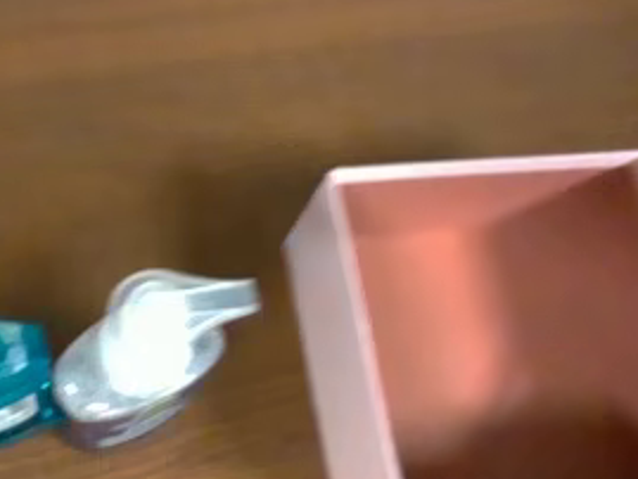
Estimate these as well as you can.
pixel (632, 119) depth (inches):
25
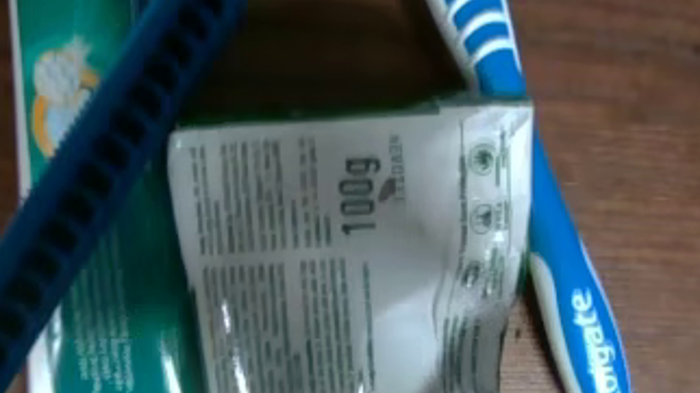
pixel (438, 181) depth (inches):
4
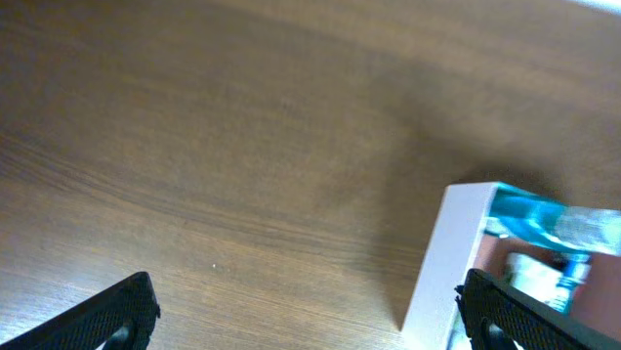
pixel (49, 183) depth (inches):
14
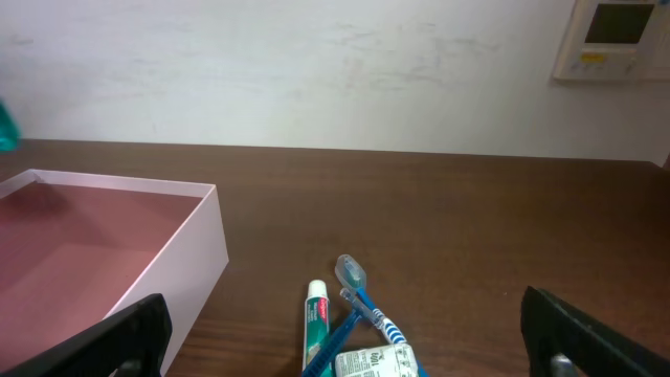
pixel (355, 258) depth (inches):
14
